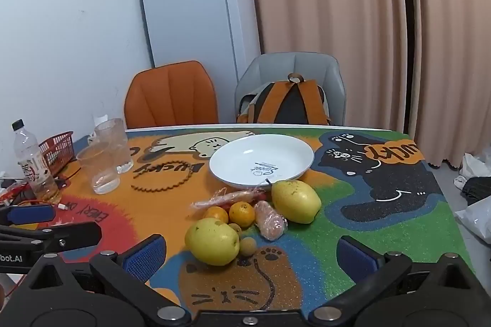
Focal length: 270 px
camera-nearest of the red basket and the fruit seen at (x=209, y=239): The fruit
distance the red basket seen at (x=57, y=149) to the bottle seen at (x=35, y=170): 24.0 cm
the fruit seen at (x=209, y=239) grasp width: 7.1 cm
